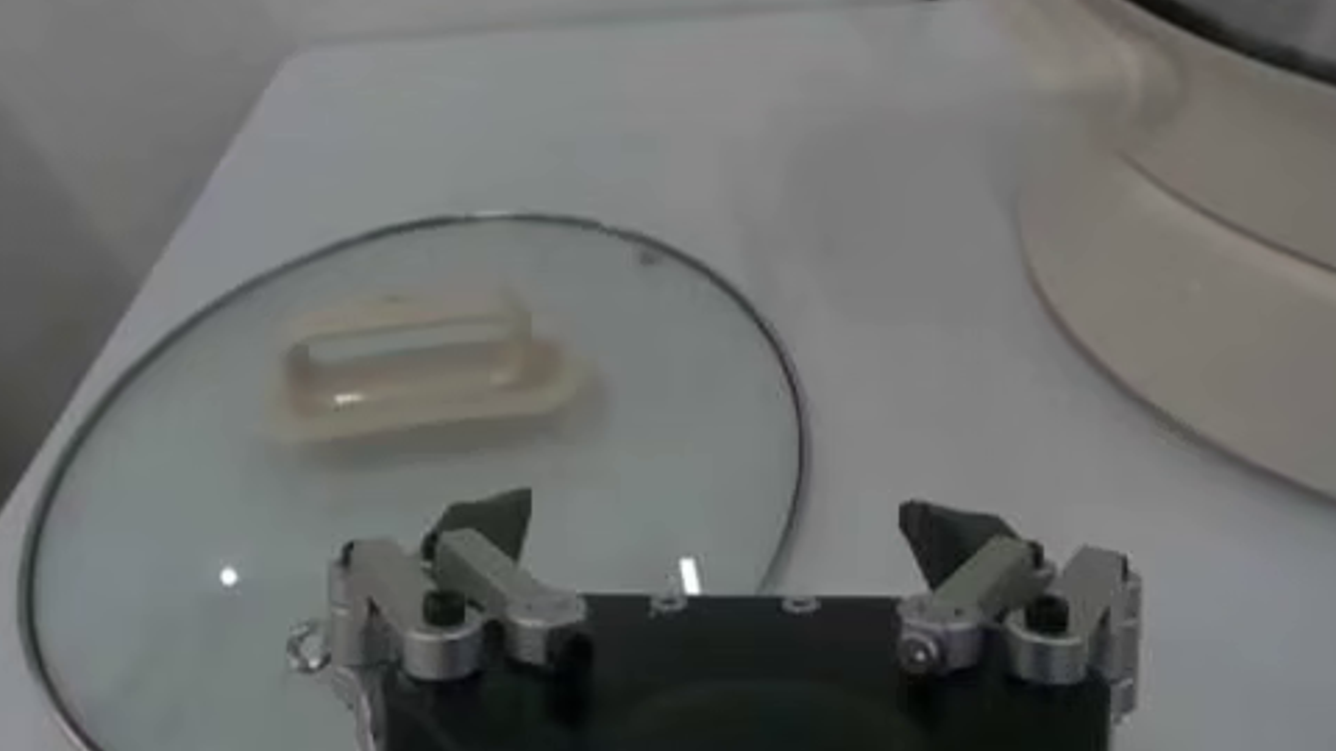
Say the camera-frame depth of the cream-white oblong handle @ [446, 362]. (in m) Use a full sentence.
Measured from the camera, the cream-white oblong handle @ [446, 362] is 0.326 m away.
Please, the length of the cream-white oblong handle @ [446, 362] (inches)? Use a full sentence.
The longest side of the cream-white oblong handle @ [446, 362] is approximately 3.8 in.
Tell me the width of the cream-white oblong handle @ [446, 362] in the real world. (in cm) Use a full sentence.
The breadth of the cream-white oblong handle @ [446, 362] is about 4.5 cm.
